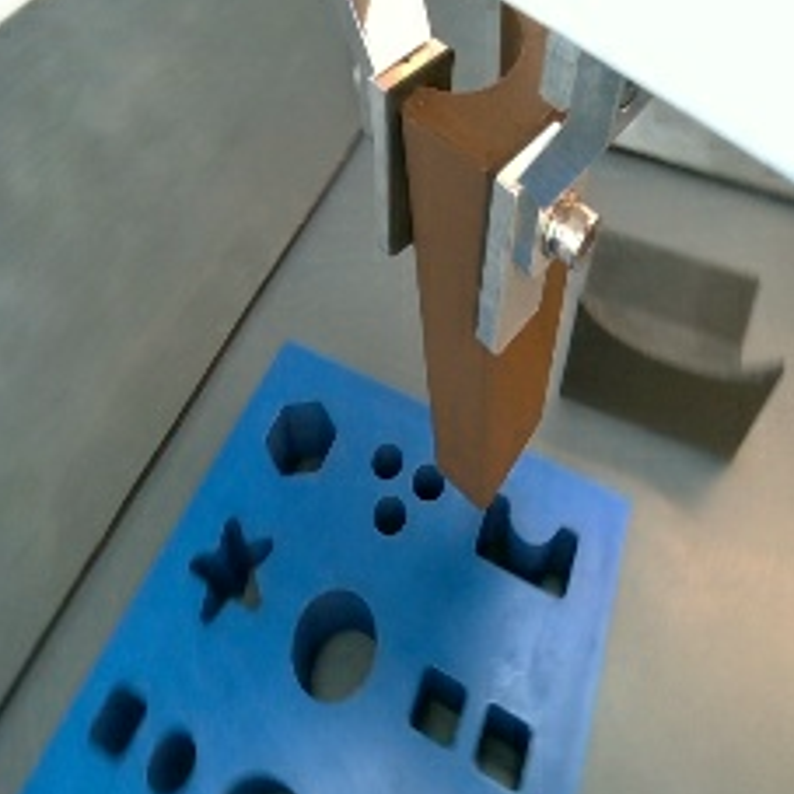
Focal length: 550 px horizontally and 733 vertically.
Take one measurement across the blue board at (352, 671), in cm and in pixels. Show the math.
True span: about 22.7 cm
Edges: (148, 578), (577, 774)
Span in the image = sqrt((577 - 148)^2 + (774 - 578)^2) = 472 px
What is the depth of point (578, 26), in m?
0.076
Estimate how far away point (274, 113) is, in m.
0.480
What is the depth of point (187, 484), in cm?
37.4
